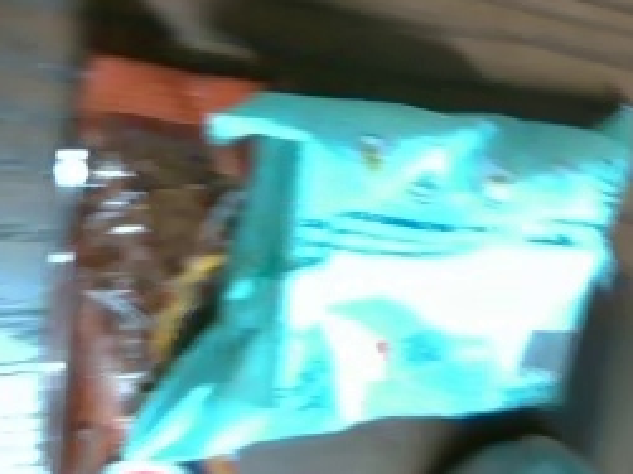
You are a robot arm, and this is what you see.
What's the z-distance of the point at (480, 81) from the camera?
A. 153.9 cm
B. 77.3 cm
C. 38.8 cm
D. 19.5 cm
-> D
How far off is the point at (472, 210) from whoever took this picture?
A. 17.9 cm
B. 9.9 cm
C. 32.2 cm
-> A
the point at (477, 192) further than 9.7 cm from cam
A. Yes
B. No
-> A
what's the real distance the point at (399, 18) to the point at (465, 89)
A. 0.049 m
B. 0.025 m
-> B
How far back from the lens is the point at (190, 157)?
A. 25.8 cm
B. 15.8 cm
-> B
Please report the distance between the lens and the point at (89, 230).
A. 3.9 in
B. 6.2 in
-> B
